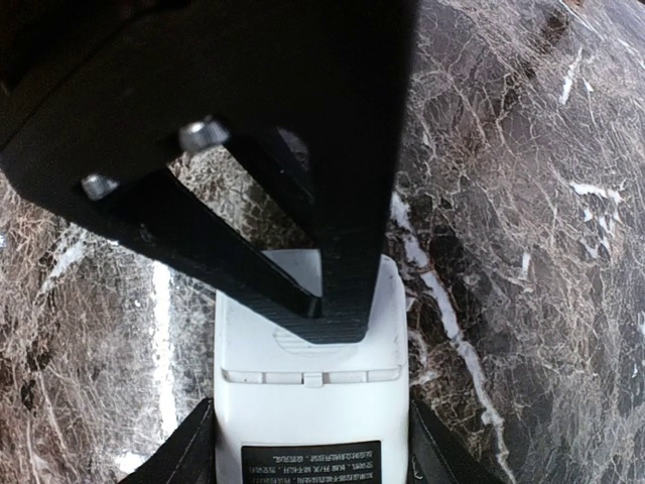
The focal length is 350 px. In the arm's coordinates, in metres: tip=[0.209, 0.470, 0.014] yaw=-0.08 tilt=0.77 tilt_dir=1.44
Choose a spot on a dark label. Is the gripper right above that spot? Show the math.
Dark label: pixel (344, 463)
Spot straight below the gripper: (314, 418)
Gap right in the picture ≈ 0.007 m
Gap up in the picture ≈ -0.010 m
Picture right, in the arm's axes = (cos(yaw), sin(yaw)) = (cos(-0.08), sin(-0.08)) = (0.997, -0.080)
Picture up, in the arm's axes = (-sin(yaw), cos(yaw)) = (0.080, 0.997)
Move = gap right × picture right + gap up × picture up = 0.007 × (0.997, -0.080) + (-0.010) × (0.080, 0.997) = (0.006, -0.011) m
Goal = tip + move = (0.209, 0.470) + (0.006, -0.011) = (0.215, 0.459) m
Length of the move = √(0.006² + (-0.011)²) = 0.013 m
Lined up (within 0.02 m)? 0.013 < 0.02, so yes
